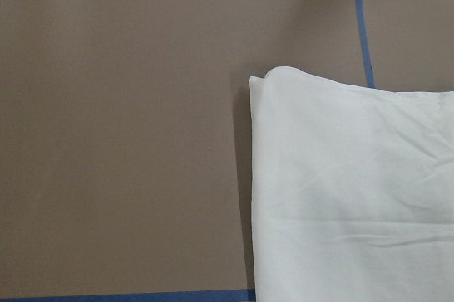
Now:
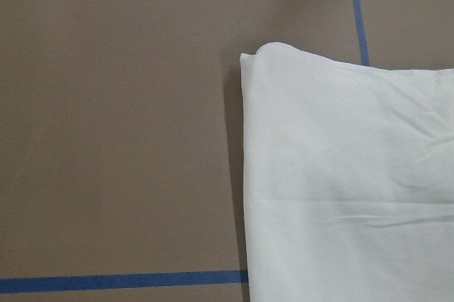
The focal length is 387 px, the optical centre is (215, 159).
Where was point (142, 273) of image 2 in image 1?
[154, 291]
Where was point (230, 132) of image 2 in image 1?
[239, 153]
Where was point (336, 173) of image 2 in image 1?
[341, 194]
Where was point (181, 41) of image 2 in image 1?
[193, 63]
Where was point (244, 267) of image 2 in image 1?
[252, 286]
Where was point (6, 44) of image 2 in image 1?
[24, 66]
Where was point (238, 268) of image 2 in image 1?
[245, 287]
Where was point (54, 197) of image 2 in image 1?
[69, 216]
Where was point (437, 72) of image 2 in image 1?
[441, 94]
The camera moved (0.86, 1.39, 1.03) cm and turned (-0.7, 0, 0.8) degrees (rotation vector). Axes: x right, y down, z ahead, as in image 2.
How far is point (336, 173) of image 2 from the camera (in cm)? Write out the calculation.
In image 1: (341, 194)
Lens distortion: small
Without the rotation = (341, 194) rotated by (0.7, 0, -0.8) degrees = (341, 187)
Disparity in y = 187 - 173 = 14 px
Pixels from centre = 187 - 159 = 28 px
Depth = (focal length · move down - pixels from centre · move ahead) / disparity = (387 · 1.39 - 28 · 1.03) / 14 = (537.93 - 28.84) / 14 = 509.09 / 14 = 36.4 cm
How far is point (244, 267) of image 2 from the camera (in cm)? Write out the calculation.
In image 1: (252, 286)
Lens distortion: small
Without the rotation = (252, 286) rotated by (0.7, 0, -0.8) degrees = (254, 280)
Disparity in y = 280 - 267 = 13 px
Pixels from centre = 280 - 159 = 121 px
Depth = (focal length · move down - pixels from centre · move ahead) / disparity = (387 · 1.39 - 121 · 1.03) / 13 = (537.93 - 124.63) / 13 = 413.3 / 13 = 31.8 cm
